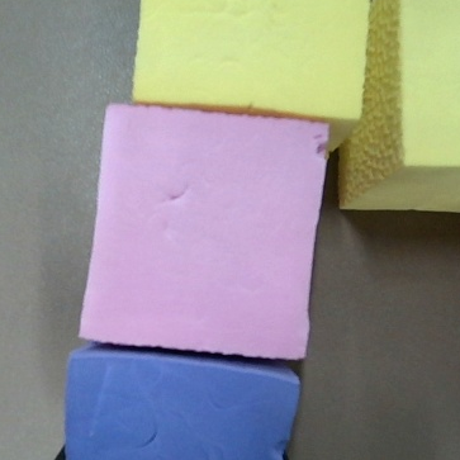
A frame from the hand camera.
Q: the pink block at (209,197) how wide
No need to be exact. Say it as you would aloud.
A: Fifty-five millimetres
